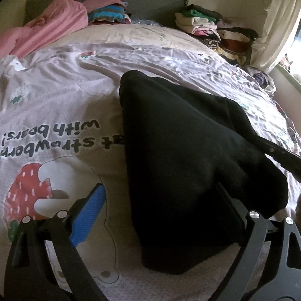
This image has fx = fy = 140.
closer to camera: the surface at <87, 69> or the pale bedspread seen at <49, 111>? Closer: the pale bedspread seen at <49, 111>
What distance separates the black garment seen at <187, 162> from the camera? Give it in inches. Looks like 4.6 in.
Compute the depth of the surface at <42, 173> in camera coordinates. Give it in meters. I'd estimate 0.137 m.
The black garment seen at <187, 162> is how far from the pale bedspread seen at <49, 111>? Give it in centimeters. The distance is about 22.5 cm.
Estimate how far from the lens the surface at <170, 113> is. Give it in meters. Roughly 0.144 m.
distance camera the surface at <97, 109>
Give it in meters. The camera is 0.207 m from the surface at <97, 109>.
